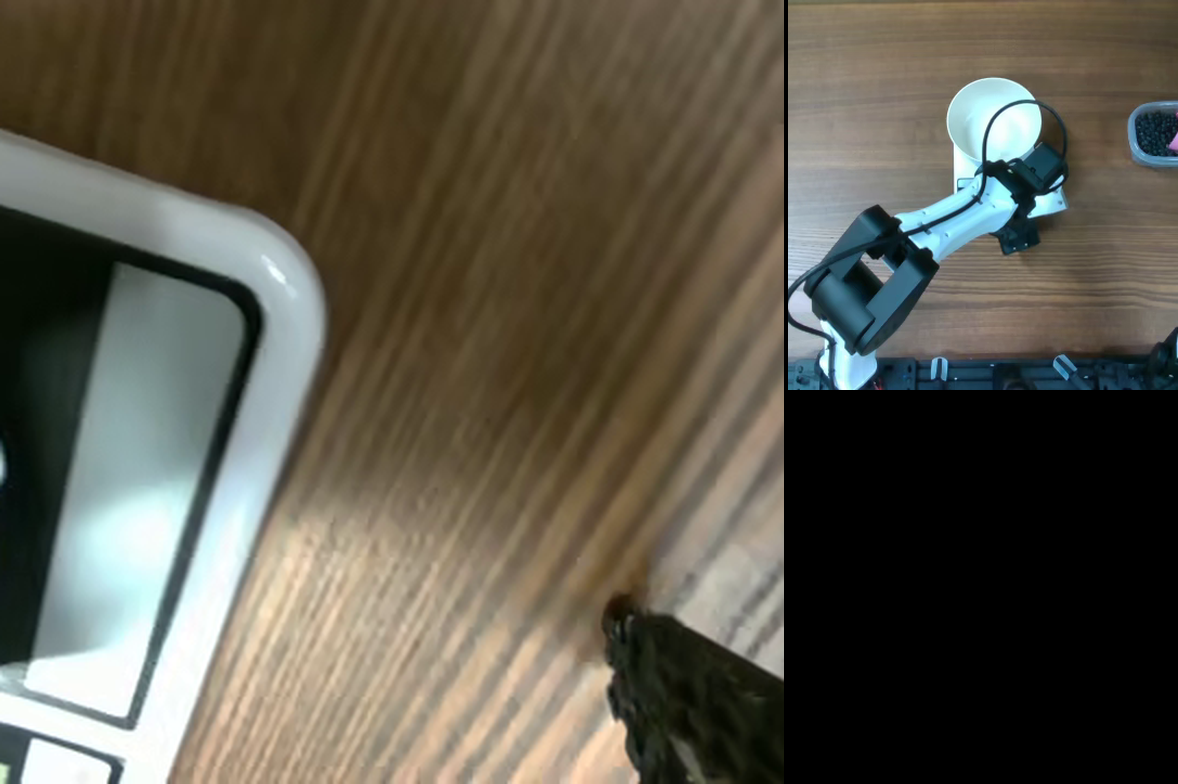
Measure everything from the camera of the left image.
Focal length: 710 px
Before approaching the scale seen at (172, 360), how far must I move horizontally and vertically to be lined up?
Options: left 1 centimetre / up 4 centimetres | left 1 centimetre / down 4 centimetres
left 1 centimetre / up 4 centimetres
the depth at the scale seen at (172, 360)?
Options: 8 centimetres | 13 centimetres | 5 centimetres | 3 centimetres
8 centimetres
